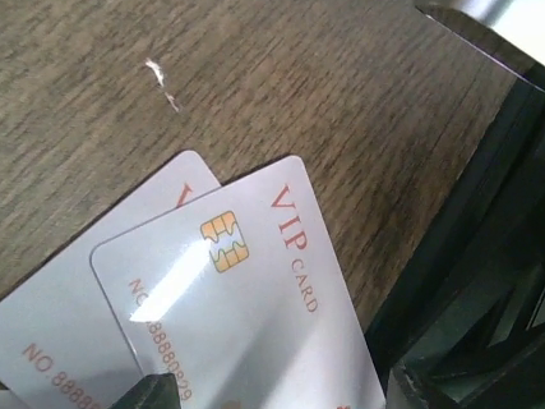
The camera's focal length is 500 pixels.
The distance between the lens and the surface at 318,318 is 12.3 cm.
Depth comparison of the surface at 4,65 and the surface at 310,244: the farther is the surface at 310,244.
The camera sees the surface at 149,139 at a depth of 10.0 cm.
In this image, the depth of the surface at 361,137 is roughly 13.4 cm.
